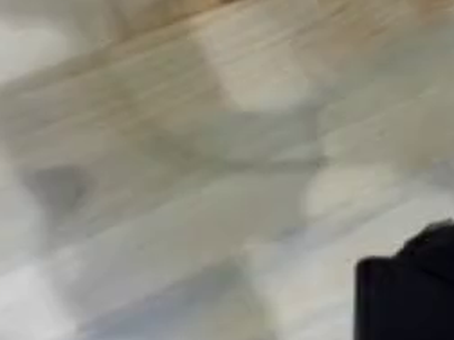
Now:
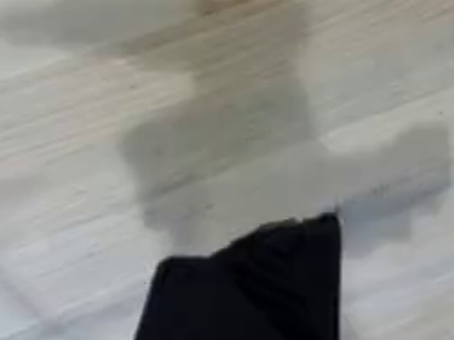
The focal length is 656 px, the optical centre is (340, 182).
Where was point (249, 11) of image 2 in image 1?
[175, 34]
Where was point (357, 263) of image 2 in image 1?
[296, 294]
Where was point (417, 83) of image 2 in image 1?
[356, 104]
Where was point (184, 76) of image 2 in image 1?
[105, 108]
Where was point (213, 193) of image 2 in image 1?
[143, 234]
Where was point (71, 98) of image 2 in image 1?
out of view
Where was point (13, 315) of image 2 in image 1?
out of view
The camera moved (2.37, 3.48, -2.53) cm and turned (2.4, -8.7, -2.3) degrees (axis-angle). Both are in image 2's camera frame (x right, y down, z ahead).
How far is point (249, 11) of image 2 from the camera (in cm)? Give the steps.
Match in image 1: (175, 34)
Lens distortion: small
Without the rotation = (175, 34) rotated by (-2.4, 8.7, 2.3) degrees = (284, 62)
Shift in y = 62 - 11 = 51 px
Pixels from centre = 62 - 182 = -120 px
Depth = (focal length · move down - pixels from centre · move ahead) / shift = (656 · 3.48 - (-120) · (-2.53)) / 51 = (2282.88 - 303.6) / 51 = 1979.28 / 51 = 38.8 cm
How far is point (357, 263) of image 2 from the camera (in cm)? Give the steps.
Match in image 1: (296, 294)
Lens distortion: small
Without the rotation = (296, 294) rotated by (-2.4, 8.7, 2.3) degrees = (391, 323)
Shift in y = 323 - 263 = 60 px
Pixels from centre = 323 - 182 = 141 px
Depth = (focal length · move down - pixels from centre · move ahead) / shift = (656 · 3.48 - 141 · (-2.53)) / 60 = (2282.88 - (-356.73)) / 60 = 2639.61 / 60 = 44.0 cm
